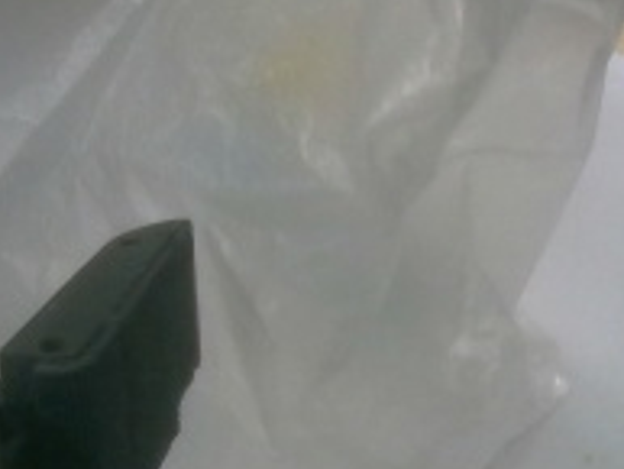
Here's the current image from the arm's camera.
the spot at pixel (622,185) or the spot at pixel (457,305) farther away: the spot at pixel (622,185)
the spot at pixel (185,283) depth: 9.9 cm
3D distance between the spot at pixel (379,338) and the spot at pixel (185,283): 16.1 cm
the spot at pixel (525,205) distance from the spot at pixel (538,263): 3.8 cm
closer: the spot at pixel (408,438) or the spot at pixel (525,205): the spot at pixel (408,438)
